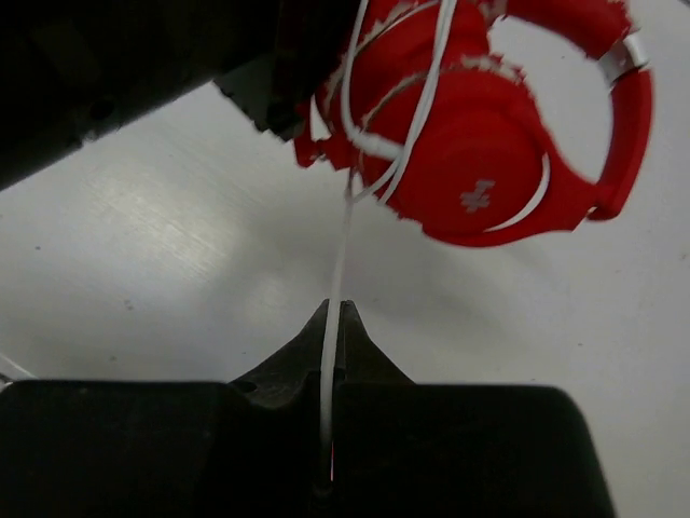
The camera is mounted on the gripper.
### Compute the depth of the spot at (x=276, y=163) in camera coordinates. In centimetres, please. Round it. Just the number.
37

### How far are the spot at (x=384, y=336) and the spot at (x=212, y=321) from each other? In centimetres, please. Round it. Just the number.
14

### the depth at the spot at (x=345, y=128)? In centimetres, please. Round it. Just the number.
18

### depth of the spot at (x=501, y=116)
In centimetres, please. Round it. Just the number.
16

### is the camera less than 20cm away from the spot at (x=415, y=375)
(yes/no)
no

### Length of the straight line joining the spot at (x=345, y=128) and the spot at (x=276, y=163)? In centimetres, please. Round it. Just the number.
20

